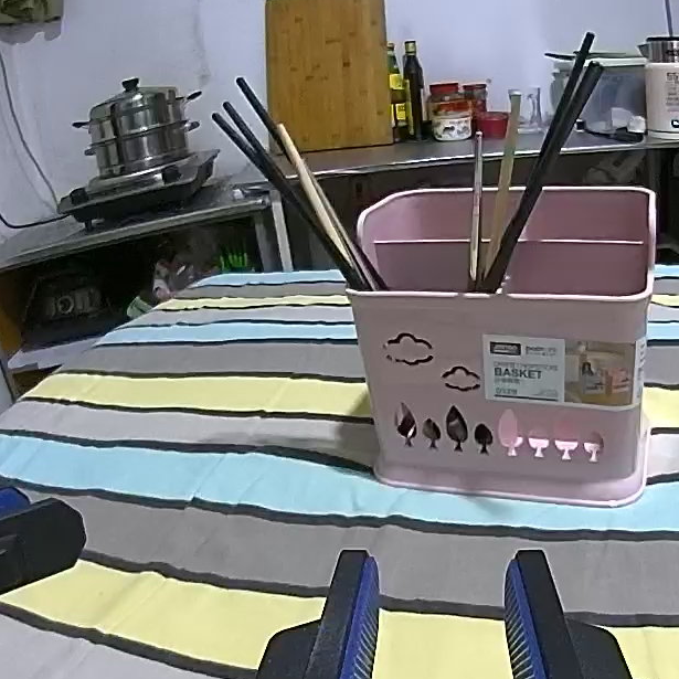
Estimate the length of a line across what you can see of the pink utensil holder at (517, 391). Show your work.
True size ≈ 13.8 cm
Edges: (357, 336), (644, 347)
Size in the image = sqrt((644 - 357)^2 + (347 - 336)^2) = 287 px
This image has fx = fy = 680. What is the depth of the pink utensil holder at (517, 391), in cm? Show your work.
Distance from the camera = focal length * true size / size in the image = 680 * 13.8 / 287 = 32.7 cm
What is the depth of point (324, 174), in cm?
130.3
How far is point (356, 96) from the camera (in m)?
1.60
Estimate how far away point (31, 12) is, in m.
1.37
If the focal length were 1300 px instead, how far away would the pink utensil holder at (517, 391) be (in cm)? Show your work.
Distance from the camera = focal length * true size / size in the image = 1300 * 13.8 / 287 = 62.5 cm
